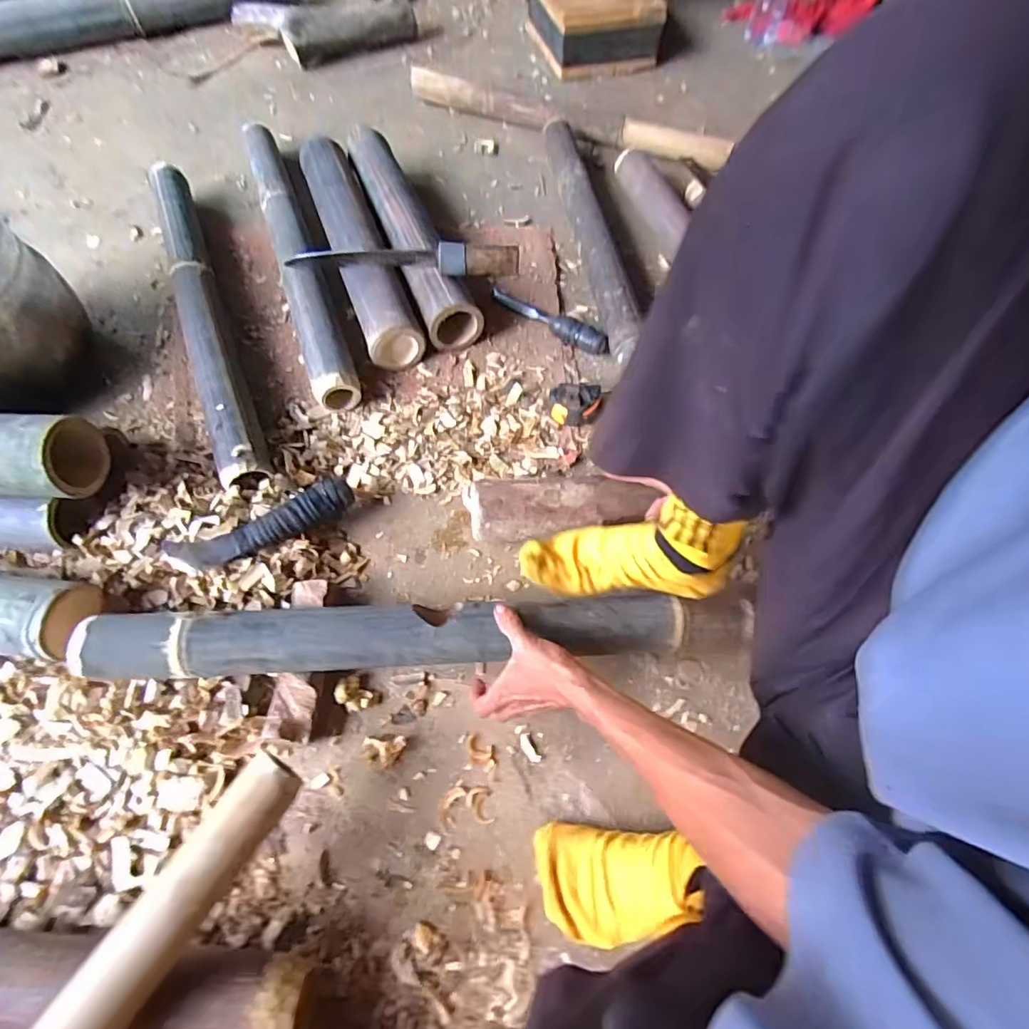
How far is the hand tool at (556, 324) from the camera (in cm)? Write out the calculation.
Edges: (492, 296), (608, 349)
Real size parallel to the image plane ≈ 19.6 cm
Size in the image = √((608 − 492)² + (349 − 296)²) = 128 px
Focal length ≈ 520 px
Depth = focal length × real size / size in the image = 520 × 19.6 / 128 = 79.6 cm
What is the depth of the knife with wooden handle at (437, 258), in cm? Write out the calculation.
Edges: (296, 255), (518, 269)
Real size parallel to the image plane ≈ 30.7 cm
Size in the image = √((518 − 296)² + (269 − 255)²) = 222 px
Depth = focal length × real size / size in the image = 520 × 30.7 / 222 = 71.9 cm
